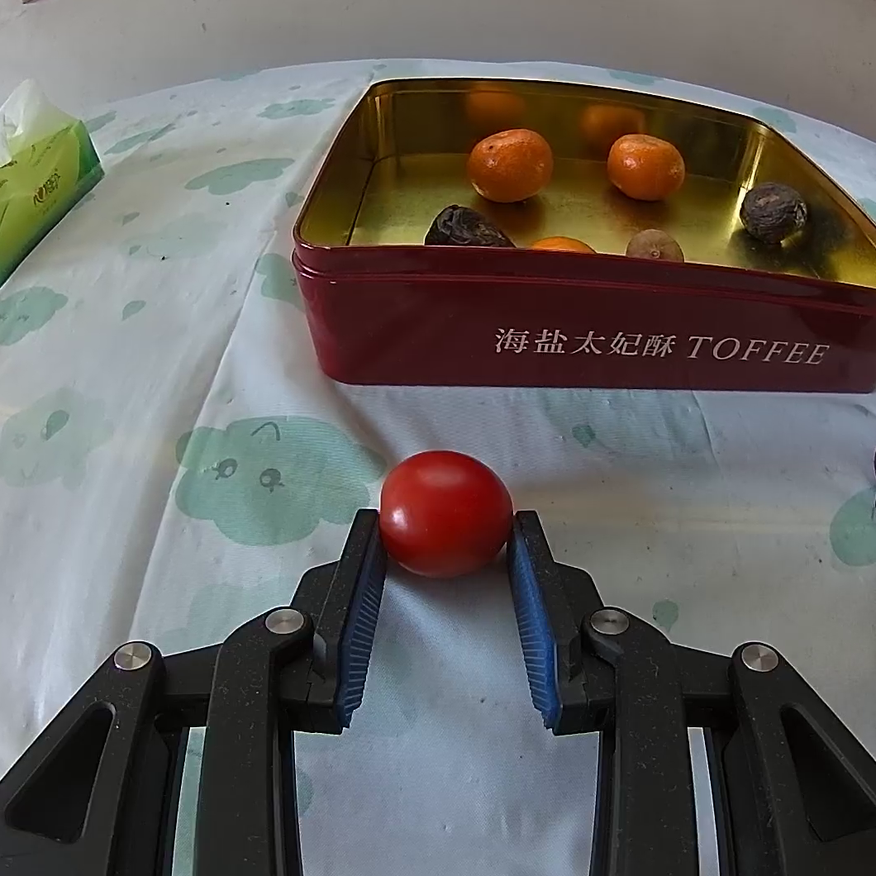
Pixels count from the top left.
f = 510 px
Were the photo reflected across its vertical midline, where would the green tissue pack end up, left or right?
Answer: Right
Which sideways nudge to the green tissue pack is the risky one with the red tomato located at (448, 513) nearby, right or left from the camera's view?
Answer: Right
